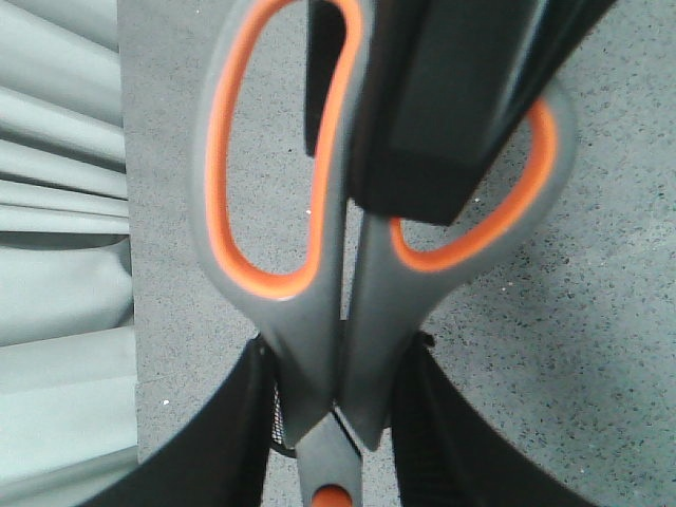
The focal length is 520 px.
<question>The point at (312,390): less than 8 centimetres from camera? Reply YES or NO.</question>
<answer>NO</answer>
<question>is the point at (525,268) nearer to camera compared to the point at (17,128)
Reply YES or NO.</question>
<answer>YES</answer>
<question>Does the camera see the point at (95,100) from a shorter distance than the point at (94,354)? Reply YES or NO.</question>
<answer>NO</answer>
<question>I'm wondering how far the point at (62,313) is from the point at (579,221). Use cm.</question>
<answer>51.9</answer>
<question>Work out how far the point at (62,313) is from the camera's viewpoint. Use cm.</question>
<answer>57.0</answer>
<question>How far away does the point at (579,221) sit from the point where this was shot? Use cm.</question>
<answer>34.2</answer>
